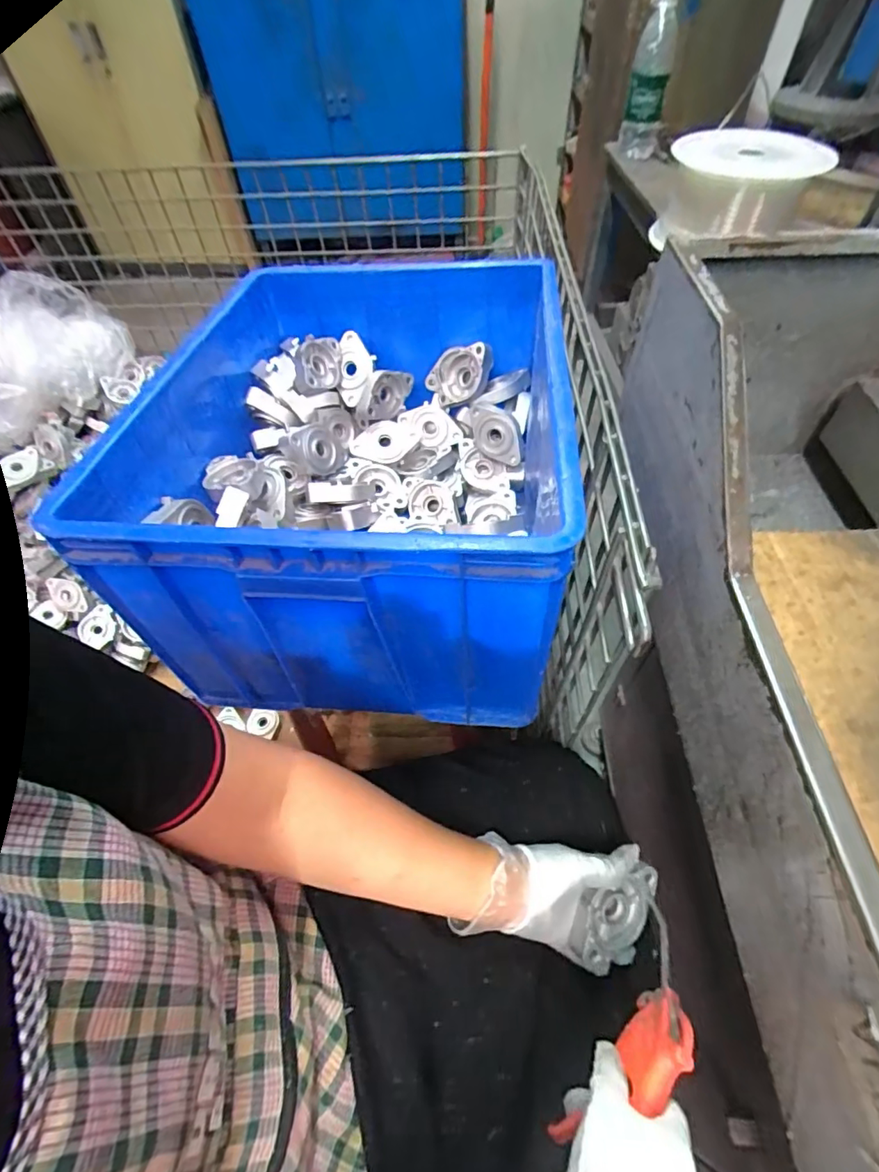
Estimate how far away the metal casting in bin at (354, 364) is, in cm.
72.1
